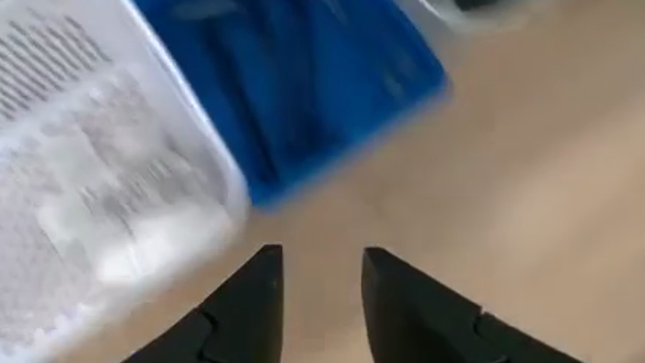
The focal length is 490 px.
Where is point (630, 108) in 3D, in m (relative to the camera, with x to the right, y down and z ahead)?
(0.178, -0.042, 0.301)

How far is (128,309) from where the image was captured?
0.271 m

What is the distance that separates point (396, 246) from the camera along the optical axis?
11.13 inches

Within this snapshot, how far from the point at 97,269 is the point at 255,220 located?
0.093 meters

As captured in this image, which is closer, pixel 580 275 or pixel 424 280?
pixel 424 280

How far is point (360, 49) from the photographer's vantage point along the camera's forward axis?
294 mm

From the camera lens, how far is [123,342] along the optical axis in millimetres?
268

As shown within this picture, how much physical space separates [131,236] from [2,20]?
12.6 cm

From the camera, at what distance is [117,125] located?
11.11 inches

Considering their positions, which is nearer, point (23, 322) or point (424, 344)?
point (424, 344)

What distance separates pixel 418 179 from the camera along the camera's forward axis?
0.289m

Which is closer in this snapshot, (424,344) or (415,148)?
(424,344)

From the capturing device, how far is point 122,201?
273 mm

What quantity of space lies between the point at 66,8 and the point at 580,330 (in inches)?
12.46

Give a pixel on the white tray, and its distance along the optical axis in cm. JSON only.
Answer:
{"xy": [18, 202], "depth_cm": 27.3}

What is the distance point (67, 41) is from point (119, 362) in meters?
0.177

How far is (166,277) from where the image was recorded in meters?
0.269

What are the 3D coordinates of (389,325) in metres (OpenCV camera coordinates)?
(0.012, 0.025, 0.087)
